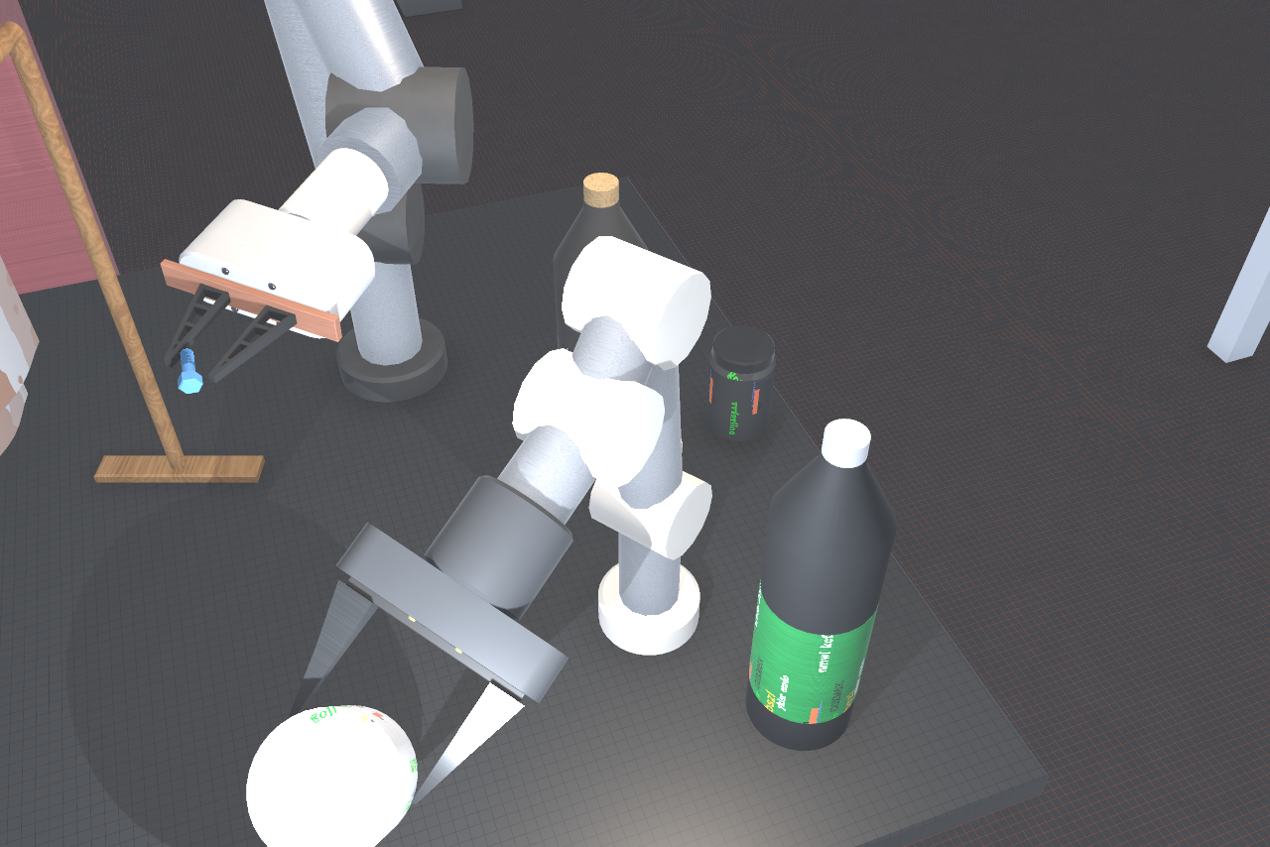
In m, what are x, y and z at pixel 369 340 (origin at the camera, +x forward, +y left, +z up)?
(1.191, 0.278, 0.087)

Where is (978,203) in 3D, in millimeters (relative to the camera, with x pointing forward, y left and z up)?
(3021, -912, 583)

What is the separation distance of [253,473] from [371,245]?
0.836 feet

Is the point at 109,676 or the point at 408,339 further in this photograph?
the point at 408,339

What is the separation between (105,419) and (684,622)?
66.5cm

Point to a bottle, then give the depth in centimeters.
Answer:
(819, 593), 78.2 centimeters

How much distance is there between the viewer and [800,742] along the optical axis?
35.80 inches

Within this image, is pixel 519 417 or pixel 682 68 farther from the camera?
pixel 682 68

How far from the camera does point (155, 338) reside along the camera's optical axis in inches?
51.09

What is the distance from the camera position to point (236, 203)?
775 millimetres

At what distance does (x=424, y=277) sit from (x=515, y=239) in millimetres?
133

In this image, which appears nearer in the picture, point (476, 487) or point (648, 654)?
point (476, 487)

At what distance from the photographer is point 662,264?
0.729 m

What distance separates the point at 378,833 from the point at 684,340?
35.3cm

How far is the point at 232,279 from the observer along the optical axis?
0.744m

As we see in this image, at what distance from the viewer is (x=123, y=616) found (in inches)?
39.86

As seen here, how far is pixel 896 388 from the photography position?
247.9 cm

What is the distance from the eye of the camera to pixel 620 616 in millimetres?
971
